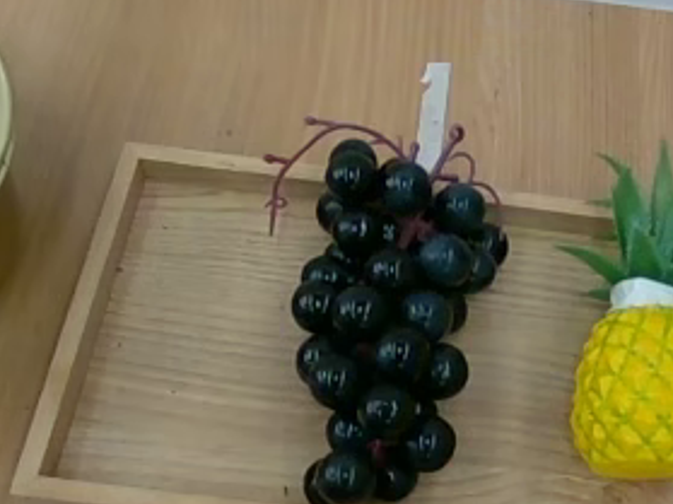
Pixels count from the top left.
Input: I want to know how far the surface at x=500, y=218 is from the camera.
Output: 410mm from the camera.
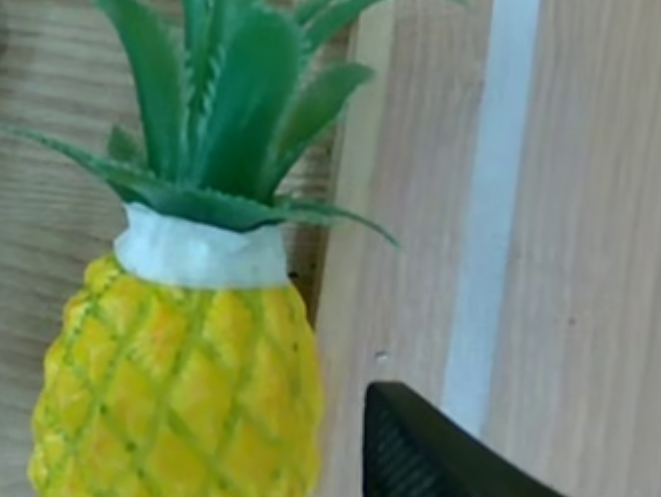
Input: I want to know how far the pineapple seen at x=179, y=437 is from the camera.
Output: 131mm from the camera.
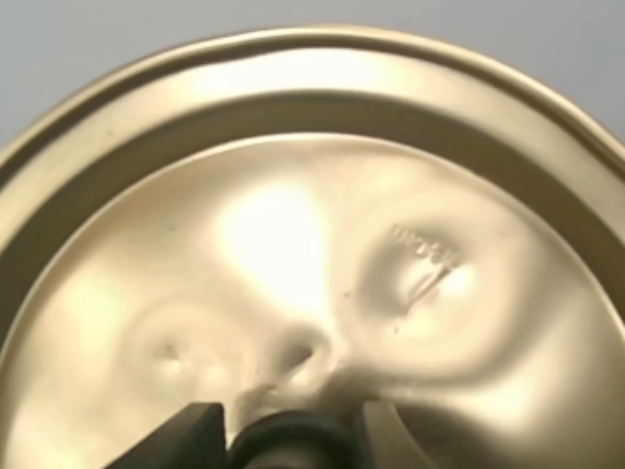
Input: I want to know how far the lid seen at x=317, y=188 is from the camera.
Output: 134mm from the camera.
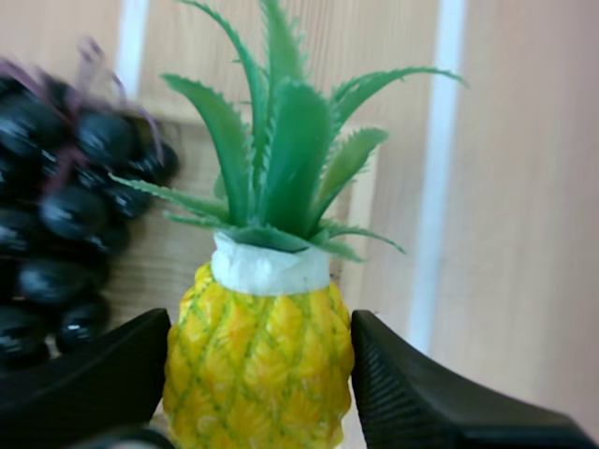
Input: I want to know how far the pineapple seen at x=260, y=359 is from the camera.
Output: 89mm from the camera.
